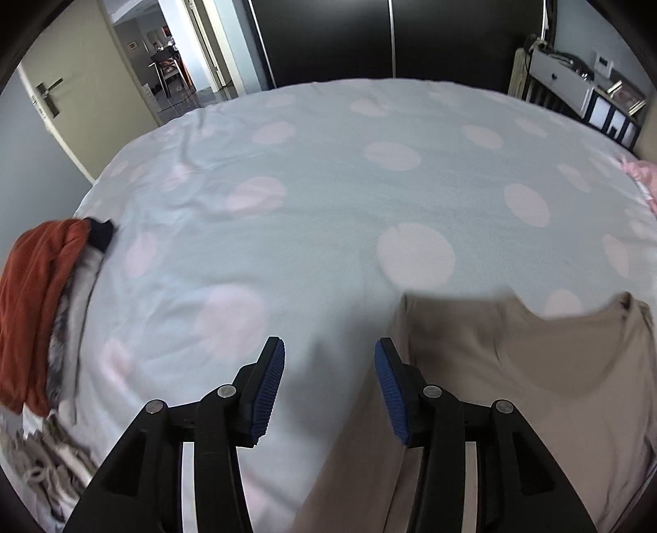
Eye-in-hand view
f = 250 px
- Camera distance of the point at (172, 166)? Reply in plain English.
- From the look of it, the point at (172, 166) is 38.2 cm from the camera.
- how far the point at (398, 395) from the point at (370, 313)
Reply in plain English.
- The distance from the point at (398, 395) to the point at (370, 313) is 13.2 cm.
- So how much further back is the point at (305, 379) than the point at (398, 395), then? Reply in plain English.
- The range offset of the point at (305, 379) beyond the point at (398, 395) is 11.8 cm.
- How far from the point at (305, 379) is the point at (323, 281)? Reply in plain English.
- Straight-line distance, the point at (323, 281) to the point at (305, 379): 8.7 cm.
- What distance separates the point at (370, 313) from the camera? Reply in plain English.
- Along the camera's viewing axis, the point at (370, 313) is 20.5 cm out.
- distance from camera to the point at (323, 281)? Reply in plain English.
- The point at (323, 281) lies at roughly 22.7 cm from the camera.
